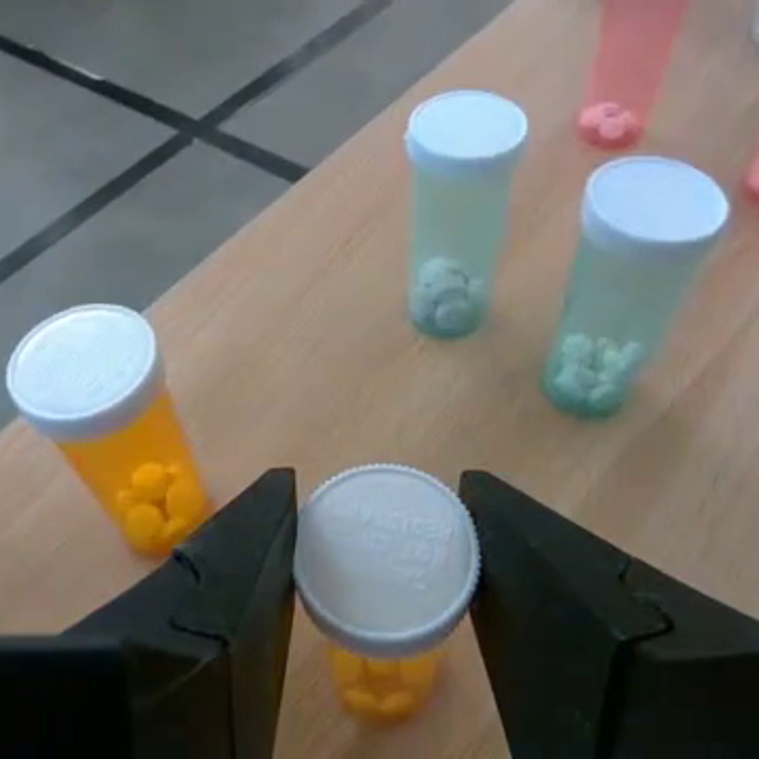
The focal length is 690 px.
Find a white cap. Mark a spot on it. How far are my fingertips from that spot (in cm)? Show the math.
Where the fingertips would meet: pixel (390, 504), depth ≈ 11.0 cm
White cap: pixel (386, 547), depth ≈ 9.4 cm
Ahead = object depth - fingertip depth = 9.4 - 11.0 = -1.6 cm
Right of the fingertips ≈ -0.2 cm
Down from the fingertips ≈ 0.3 cm
Straight-line distance = √(ahead² + right² + down²) = √((-1.6)² + (-0.2)² + 0.3²) = 1.6 cm
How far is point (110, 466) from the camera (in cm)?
12.7
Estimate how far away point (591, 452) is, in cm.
16.1
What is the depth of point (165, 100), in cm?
205.7
